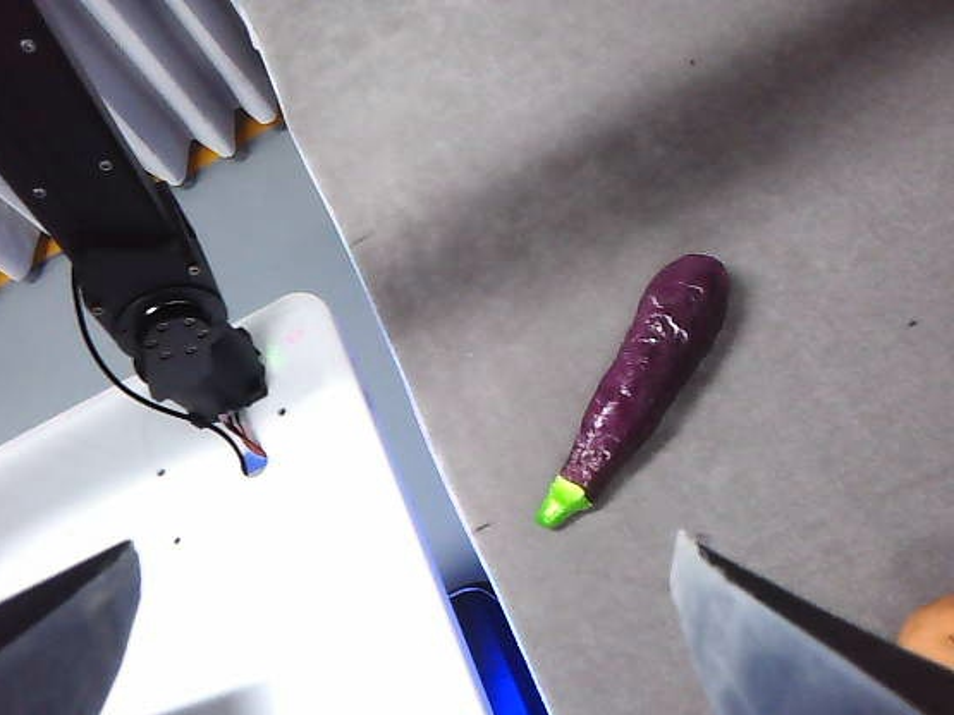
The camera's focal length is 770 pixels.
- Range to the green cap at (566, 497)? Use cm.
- About 40.5 centimeters
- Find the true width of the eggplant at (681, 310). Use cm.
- About 3.6 centimeters
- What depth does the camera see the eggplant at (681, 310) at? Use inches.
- About 15.9 inches
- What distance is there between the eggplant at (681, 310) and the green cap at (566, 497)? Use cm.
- About 11.4 centimeters
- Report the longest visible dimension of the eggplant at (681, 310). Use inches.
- About 5.9 inches
